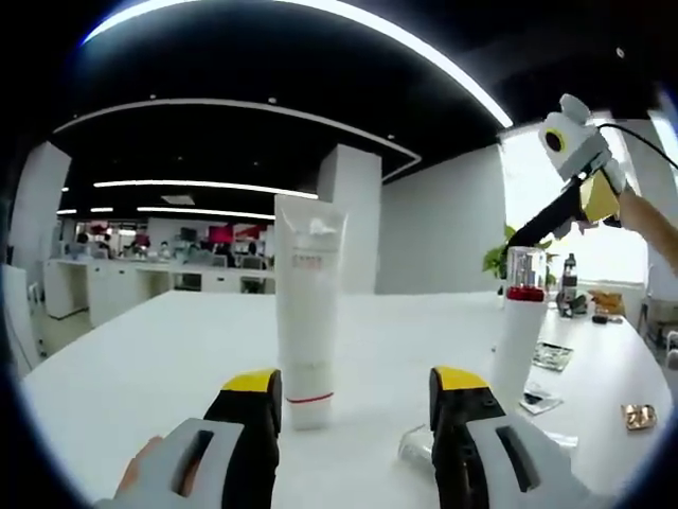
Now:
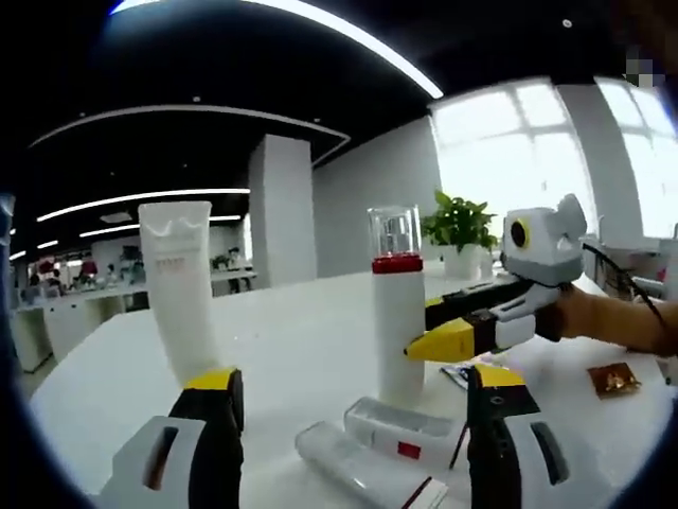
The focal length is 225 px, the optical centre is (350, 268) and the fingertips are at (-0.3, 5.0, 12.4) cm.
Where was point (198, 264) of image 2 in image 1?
[333, 266]
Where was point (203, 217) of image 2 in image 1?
[340, 222]
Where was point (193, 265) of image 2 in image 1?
[329, 266]
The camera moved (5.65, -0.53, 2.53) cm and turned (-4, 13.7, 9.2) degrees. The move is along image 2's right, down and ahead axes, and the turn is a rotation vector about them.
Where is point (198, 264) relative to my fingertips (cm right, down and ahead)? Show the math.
Same point in image 1: (333, 266)
Lens distortion: too large to triangulate
Depth ~ 13.7 cm
Right of the camera ~ -11.0 cm
Down from the camera ~ -0.3 cm
Offset = (right, down, depth) - fingertips = (-11.0, -0.3, 13.7) - (-0.3, 5.0, 12.4) = (-10.7, -5.3, 1.3) cm
If I closed now, would that point be between the fingertips? no
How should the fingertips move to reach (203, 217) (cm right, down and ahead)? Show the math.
Same point in image 1: (340, 222)
Lens distortion: too large to triangulate
Depth ~ 14.2 cm
Right of the camera ~ -11.1 cm
Down from the camera ~ -3.8 cm
Offset = (right, down, depth) - fingertips = (-11.1, -3.8, 14.2) - (-0.3, 5.0, 12.4) = (-10.8, -8.8, 1.8) cm
If I closed now, would that point be between the fingertips? no
